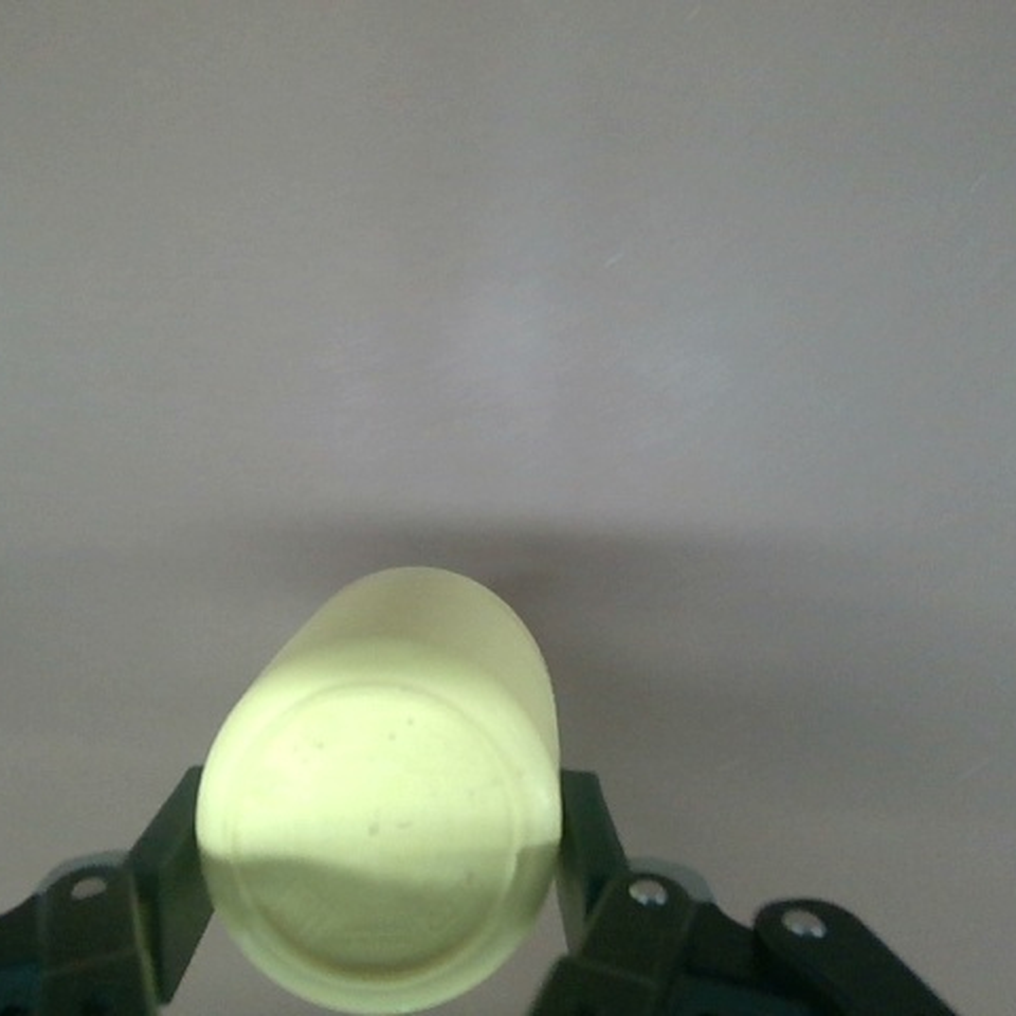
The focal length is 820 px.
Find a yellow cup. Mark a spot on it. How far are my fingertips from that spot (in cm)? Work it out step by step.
Where the fingertips would meet: pixel (398, 809), depth ≈ 16.4 cm
Yellow cup: pixel (377, 799), depth ≈ 13.0 cm
Ahead = object depth - fingertip depth = 13.0 - 16.4 = -3.4 cm
Right of the fingertips ≈ -0.1 cm
Down from the fingertips ≈ -1.4 cm
Straight-line distance = √(ahead² + right² + down²) = √((-3.4)² + (-0.1)² + (-1.4)²) = 3.7 cm
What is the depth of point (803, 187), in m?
0.298
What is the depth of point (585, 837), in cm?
12.8
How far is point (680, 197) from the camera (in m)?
0.302
